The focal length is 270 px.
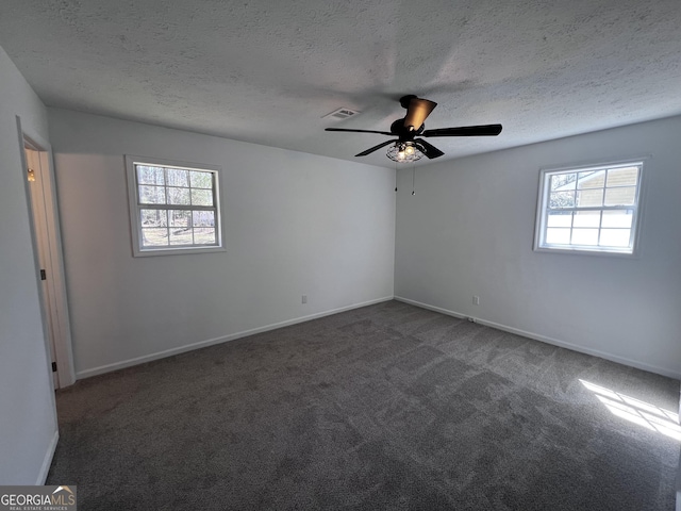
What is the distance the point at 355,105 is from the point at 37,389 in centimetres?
305

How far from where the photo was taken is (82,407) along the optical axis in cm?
228

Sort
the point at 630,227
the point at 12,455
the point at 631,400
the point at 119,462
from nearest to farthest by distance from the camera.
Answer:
1. the point at 12,455
2. the point at 119,462
3. the point at 631,400
4. the point at 630,227

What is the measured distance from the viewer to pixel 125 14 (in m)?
1.32

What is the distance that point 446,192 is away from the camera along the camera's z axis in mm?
4477

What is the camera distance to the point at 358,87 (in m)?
2.05

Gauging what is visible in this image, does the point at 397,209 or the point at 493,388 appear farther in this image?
the point at 397,209

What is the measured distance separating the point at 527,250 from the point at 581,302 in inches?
33.1

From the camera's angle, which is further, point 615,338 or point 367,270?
point 367,270

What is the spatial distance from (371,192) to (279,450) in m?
4.10

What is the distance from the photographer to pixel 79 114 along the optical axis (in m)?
2.54

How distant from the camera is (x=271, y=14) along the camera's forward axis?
1.33m

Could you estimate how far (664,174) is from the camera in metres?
2.65

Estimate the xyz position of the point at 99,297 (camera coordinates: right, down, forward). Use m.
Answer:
(-2.47, 0.43, 2.74)

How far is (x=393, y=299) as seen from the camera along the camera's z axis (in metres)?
5.46

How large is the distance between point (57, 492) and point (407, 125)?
3.31 meters

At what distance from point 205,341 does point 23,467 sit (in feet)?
6.58

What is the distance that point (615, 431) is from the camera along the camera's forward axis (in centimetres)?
202

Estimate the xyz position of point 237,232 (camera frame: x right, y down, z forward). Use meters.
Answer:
(-1.35, -0.30, 3.54)

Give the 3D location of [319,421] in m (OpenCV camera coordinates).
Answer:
(-0.16, 1.31, 2.13)

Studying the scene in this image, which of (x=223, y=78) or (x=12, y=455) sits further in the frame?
(x=223, y=78)

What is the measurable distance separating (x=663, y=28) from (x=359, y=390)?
3.10 meters

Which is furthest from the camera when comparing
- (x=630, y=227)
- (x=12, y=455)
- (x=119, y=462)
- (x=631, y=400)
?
(x=630, y=227)
